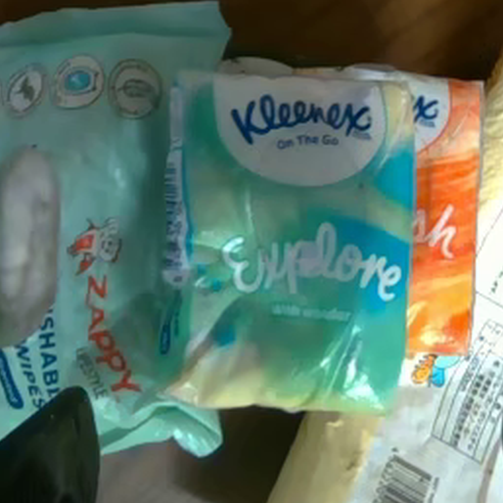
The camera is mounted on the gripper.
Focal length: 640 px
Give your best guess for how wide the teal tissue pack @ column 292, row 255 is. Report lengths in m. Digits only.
0.052
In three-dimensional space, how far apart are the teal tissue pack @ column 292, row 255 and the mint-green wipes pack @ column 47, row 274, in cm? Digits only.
6.4
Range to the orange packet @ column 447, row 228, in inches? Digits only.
6.5
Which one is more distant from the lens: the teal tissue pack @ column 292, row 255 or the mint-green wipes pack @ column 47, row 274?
mint-green wipes pack
